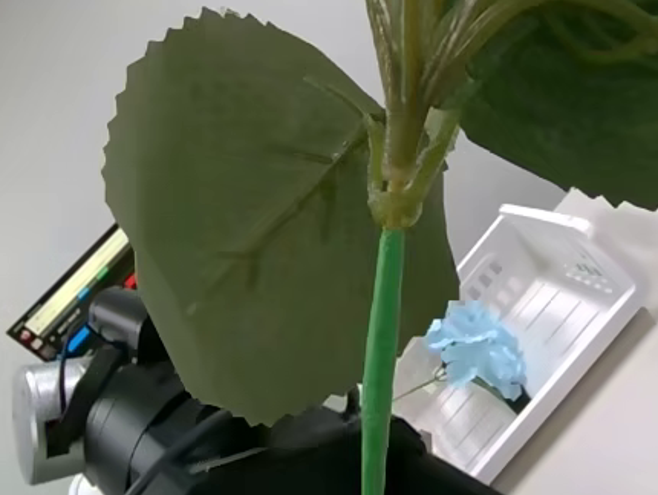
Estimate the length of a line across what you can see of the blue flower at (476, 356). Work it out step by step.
True span ≈ 9.6 cm
Edges: (447, 379), (508, 331)
Span in the image = √((508 - 447)² + (379 - 331)²) = 78 px
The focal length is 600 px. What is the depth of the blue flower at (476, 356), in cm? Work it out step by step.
Depth = focal length × true span / span in the image = 600 × 9.6 / 78 = 73.8 cm
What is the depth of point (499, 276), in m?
0.898
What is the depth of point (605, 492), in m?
0.550
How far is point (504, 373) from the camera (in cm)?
73.1
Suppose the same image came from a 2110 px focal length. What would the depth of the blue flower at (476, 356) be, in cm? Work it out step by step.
Depth = focal length × true span / span in the image = 2110 × 9.6 / 78 = 259.7 cm
